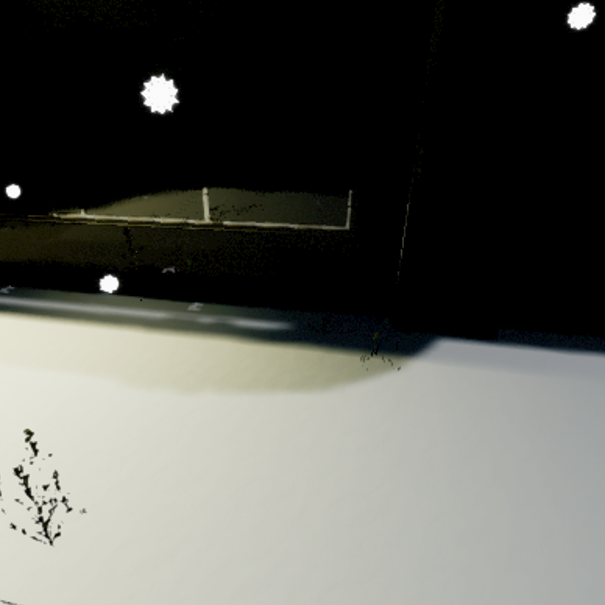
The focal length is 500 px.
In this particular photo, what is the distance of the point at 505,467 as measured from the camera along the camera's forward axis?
3.77 m

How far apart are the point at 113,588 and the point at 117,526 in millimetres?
426

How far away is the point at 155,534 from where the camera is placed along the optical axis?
309 centimetres

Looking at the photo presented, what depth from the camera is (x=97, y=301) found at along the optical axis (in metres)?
5.70

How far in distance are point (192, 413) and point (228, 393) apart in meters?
0.39

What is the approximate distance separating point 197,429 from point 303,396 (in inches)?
38.0

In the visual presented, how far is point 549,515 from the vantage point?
3435mm

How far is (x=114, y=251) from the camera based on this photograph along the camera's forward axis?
18.3ft

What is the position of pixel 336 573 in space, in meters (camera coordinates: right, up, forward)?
(0.18, -1.62, 2.96)

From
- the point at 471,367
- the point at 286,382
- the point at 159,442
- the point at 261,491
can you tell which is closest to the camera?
the point at 261,491

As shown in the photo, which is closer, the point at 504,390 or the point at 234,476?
the point at 234,476

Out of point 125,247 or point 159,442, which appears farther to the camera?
point 125,247

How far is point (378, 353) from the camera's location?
195 inches

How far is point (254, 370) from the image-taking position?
15.2ft

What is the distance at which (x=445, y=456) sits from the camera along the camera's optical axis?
3.83m

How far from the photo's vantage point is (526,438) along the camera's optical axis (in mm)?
4035

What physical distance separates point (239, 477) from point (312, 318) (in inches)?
90.8

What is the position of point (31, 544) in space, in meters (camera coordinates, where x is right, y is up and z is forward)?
(-1.76, -1.59, 2.95)

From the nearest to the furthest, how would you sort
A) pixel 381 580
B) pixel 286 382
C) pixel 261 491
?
pixel 381 580, pixel 261 491, pixel 286 382

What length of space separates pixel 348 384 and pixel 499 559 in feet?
5.83

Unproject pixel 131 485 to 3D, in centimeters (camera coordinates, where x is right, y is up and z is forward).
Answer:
(-124, -133, 340)

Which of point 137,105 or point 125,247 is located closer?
point 137,105

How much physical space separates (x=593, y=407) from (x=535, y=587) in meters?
1.86
